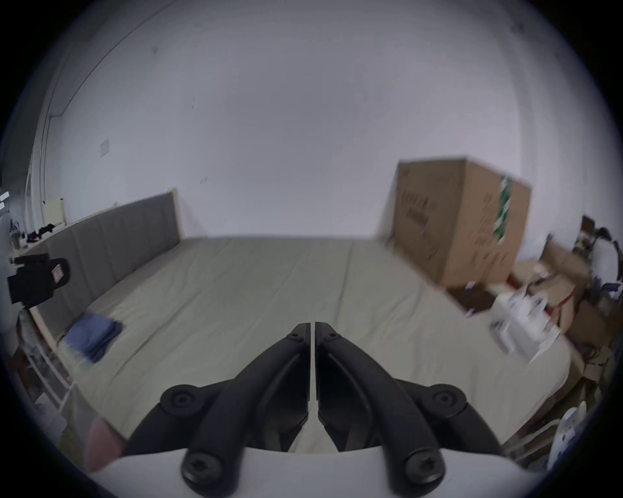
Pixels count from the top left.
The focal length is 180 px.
- What is the depth value of the surface at [191, 336] in centimetres? Reply in plain English.
- From the look of it, the surface at [191, 336] is 40.5 cm from the camera.
- Give the 3D distance separating the surface at [367, 312] and the surface at [260, 248]. (Unit: centimetres) Reply in plain English.
- The distance of the surface at [367, 312] from the surface at [260, 248] is about 74.1 cm.
- does the surface at [367, 312] sit closer to the lens than the surface at [335, 219] does
Write 1 for yes and 0 for no.
- 1
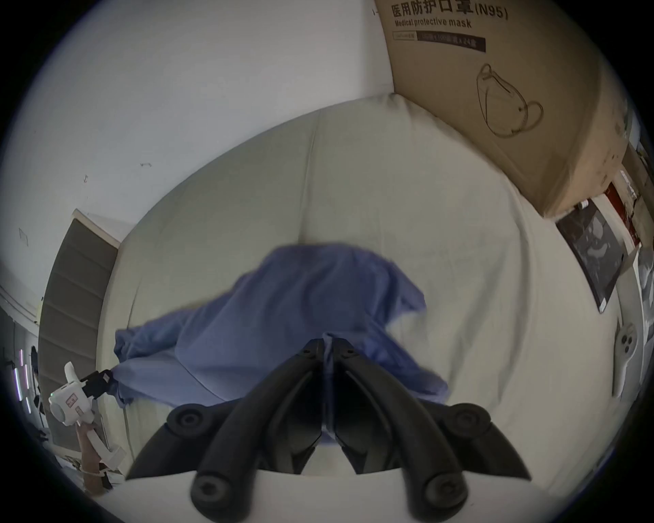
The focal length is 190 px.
- What is the depth value of the surface at [298, 269] in centimetres? Reply in plain English.
- From the look of it, the surface at [298, 269] is 22.0 cm from the camera.
- Give the 3D distance separating the surface at [200, 263] and the surface at [429, 390]. (Unit: centimetres) Reply in plain English.
- The distance of the surface at [200, 263] from the surface at [429, 390] is about 36.8 cm.
- does the surface at [429, 390] sit closer to the lens than the surface at [235, 356] does
Write 1 for yes and 0 for no.
- 1
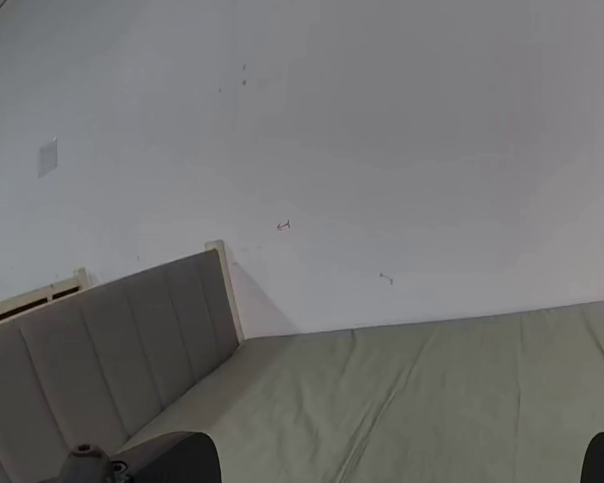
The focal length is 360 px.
- What is the depth value of the surface at [209, 114] in centimetres? Reply in plain English.
- From the look of it, the surface at [209, 114] is 129.2 cm from the camera.
- Give the 3D distance separating the surface at [216, 294] and the surface at [399, 220]. (Unit: centimetres) Reply in plain English.
- The distance of the surface at [216, 294] from the surface at [399, 220] is about 66.6 cm.
- does the surface at [174, 76] sit closer to the lens than the surface at [471, 259] does
Write 1 for yes and 0 for no.
- 0
